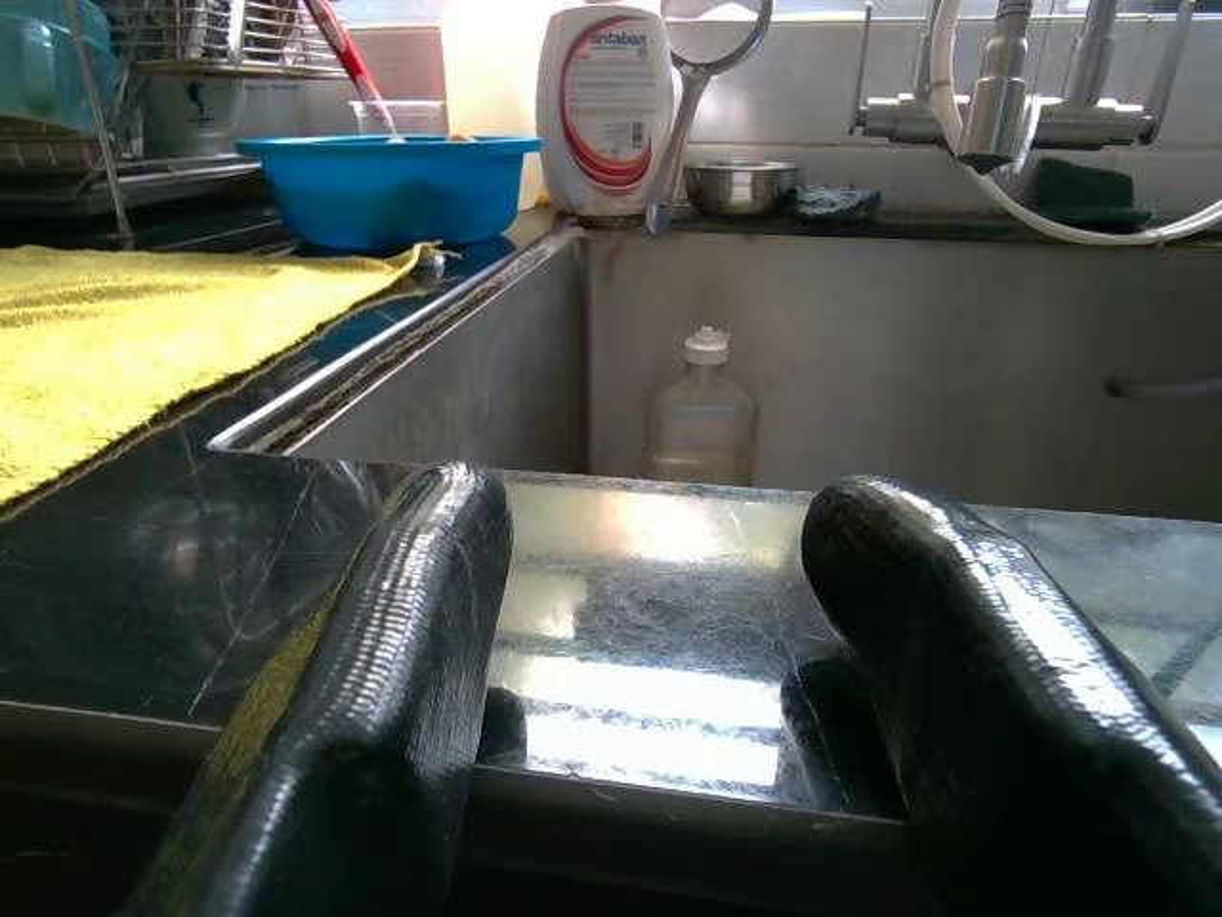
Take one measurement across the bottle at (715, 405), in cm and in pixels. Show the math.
Actual size ~ 7.2 cm
Edges: (651, 401), (754, 408)
Size in pixels = sqrt((754 - 651)**2 + (408 - 401)**2) = 103 px
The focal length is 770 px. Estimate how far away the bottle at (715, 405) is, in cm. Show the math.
Depth = focal length * actual size / size in pixels = 770 * 7.2 / 103 = 53.8 cm
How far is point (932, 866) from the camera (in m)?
0.075
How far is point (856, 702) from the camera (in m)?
0.098
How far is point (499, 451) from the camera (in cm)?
38.2
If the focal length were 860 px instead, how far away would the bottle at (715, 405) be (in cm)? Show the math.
Depth = focal length * actual size / size in pixels = 860 * 7.2 / 103 = 60.1 cm
